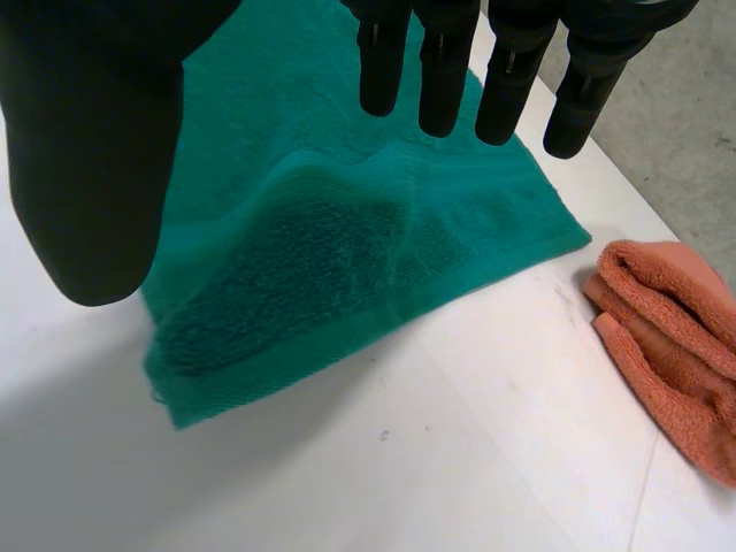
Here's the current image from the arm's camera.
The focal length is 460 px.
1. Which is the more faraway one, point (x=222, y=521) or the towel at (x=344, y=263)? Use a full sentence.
Out of point (x=222, y=521) and the towel at (x=344, y=263), the one further from the camera is the towel at (x=344, y=263).
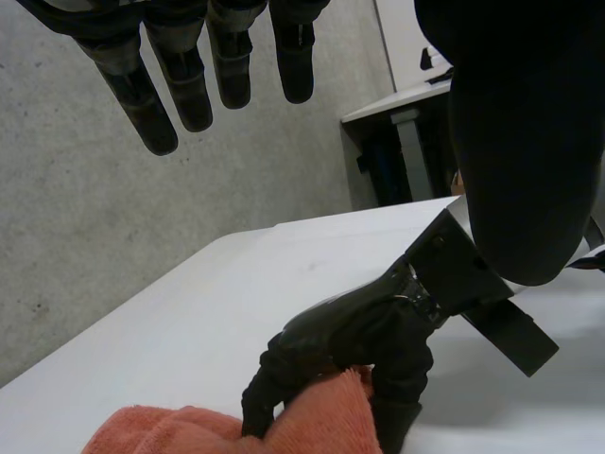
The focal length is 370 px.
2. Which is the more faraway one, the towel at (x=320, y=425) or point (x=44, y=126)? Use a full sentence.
Out of the towel at (x=320, y=425) and point (x=44, y=126), the one further from the camera is point (x=44, y=126).
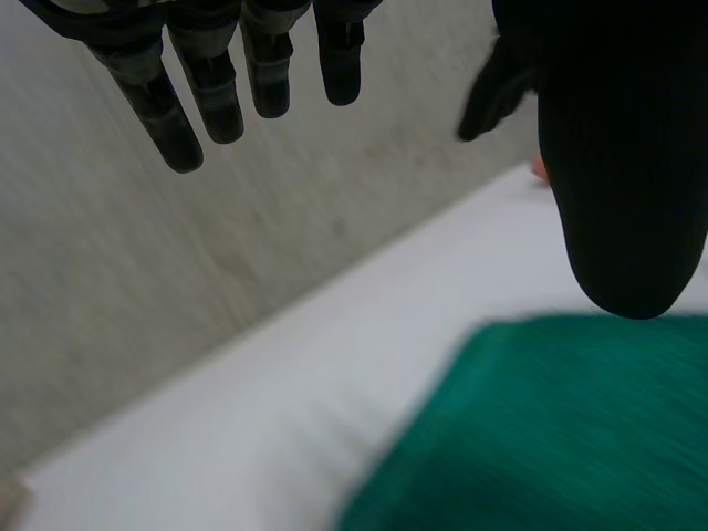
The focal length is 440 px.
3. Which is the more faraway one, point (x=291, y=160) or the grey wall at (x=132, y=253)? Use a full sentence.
Out of point (x=291, y=160) and the grey wall at (x=132, y=253), the one further from the camera is point (x=291, y=160).
